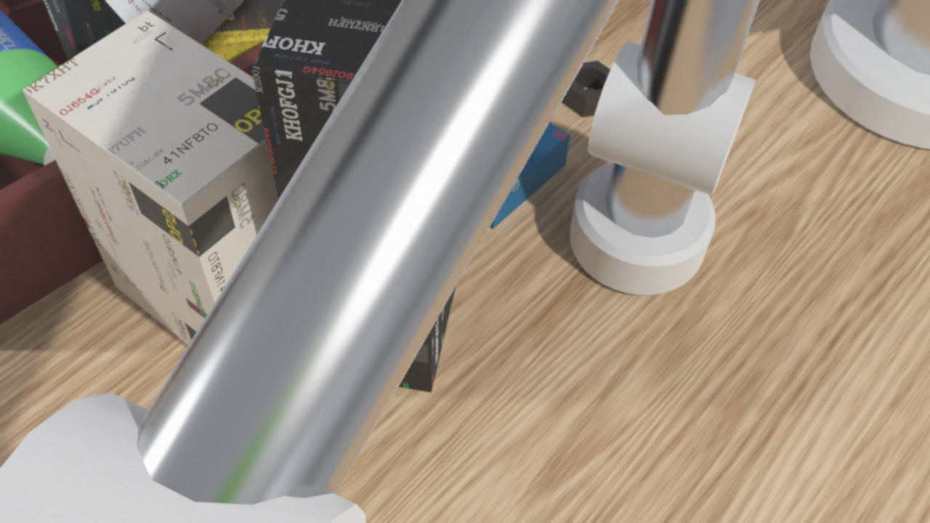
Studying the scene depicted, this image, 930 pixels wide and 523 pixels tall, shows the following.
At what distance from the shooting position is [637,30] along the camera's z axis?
0.666m

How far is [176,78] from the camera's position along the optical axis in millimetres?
414

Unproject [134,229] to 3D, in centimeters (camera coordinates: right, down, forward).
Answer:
(-15.0, -1.4, 43.5)

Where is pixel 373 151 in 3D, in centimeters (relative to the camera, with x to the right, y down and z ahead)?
(-2.0, -2.4, 20.4)

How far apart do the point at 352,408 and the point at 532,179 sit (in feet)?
1.229

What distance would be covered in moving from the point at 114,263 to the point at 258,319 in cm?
33.1

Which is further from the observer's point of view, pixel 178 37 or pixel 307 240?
pixel 178 37

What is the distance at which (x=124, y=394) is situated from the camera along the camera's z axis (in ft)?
1.609

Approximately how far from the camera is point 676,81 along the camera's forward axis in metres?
0.431

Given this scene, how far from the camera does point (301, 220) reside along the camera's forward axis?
204 millimetres

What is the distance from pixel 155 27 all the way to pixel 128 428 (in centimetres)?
27.9

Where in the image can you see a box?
(160, 163)

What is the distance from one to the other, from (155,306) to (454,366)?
0.159 meters

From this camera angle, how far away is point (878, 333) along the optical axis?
52.3cm

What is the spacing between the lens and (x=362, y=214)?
0.201 meters

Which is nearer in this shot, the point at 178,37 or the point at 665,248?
the point at 178,37

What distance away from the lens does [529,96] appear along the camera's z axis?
0.214 meters

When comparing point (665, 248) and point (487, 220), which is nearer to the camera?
point (487, 220)
